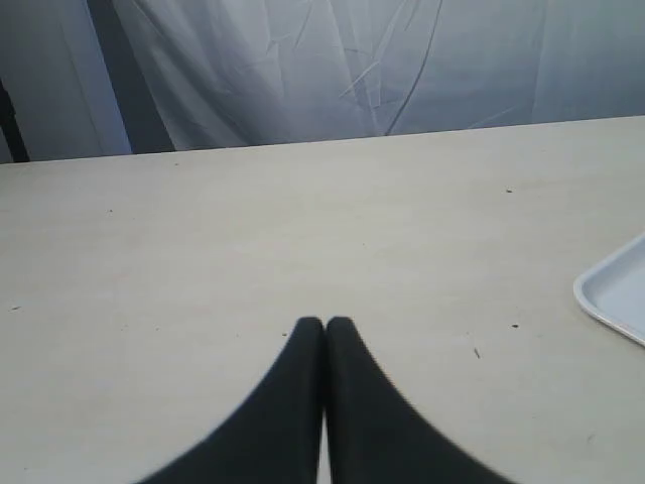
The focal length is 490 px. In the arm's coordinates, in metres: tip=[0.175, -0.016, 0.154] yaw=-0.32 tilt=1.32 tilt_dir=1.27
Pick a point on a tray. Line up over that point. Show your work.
Tray: at (617, 292)
Going straight down, the gripper lands: below the picture
Gap right in the picture ≈ 0.220 m
Gap up in the picture ≈ 0.209 m
Picture right, in the arm's axes = (cos(yaw), sin(yaw)) = (cos(-0.32), sin(-0.32)) = (0.949, -0.315)
Picture up, in the arm's axes = (-sin(yaw), cos(yaw)) = (0.315, 0.949)
Move = gap right × picture right + gap up × picture up = 0.220 × (0.949, -0.315) + 0.209 × (0.315, 0.949) = (0.275, 0.129) m
New position = tip + move = (0.175, -0.016) + (0.275, 0.129) = (0.450, 0.113) m
Distance to move = √(0.275² + 0.129²) = 0.304 m
Lined up to begin with (within 0.02 m)? 0.304 ≥ 0.02, so no
